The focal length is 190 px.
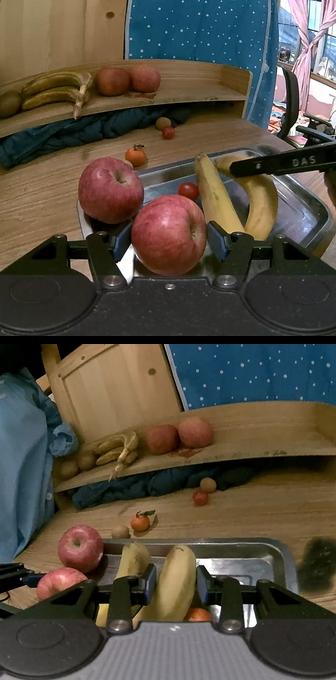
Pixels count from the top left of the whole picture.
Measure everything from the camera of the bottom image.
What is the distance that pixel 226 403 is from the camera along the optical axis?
0.351m

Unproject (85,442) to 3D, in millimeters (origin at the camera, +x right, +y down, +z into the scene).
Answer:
(-243, -205, 501)

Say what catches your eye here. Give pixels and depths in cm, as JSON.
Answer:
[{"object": "orange fruit", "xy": [198, 614], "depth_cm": 12.7}, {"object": "yellow banana", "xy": [176, 577], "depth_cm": 12.4}, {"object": "tray", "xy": [264, 551], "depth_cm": 18.5}]

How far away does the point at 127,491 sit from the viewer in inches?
15.57

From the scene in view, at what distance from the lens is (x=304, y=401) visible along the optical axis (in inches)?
10.54

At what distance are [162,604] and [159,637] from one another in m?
0.069

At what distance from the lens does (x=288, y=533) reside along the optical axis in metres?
0.202

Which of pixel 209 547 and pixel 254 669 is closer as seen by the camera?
pixel 254 669

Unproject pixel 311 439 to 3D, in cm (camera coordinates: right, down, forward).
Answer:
(26.0, -14.0, 25.9)

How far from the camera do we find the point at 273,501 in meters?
0.262

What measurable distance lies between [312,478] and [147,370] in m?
0.403

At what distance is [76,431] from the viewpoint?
48.3 centimetres

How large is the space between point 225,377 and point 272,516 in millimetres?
294

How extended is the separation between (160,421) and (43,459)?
33.0 centimetres

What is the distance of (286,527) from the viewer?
0.212 metres

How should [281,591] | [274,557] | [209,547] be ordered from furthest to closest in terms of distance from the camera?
1. [209,547]
2. [274,557]
3. [281,591]

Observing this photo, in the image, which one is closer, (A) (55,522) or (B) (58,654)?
(B) (58,654)

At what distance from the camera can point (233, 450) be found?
296 millimetres
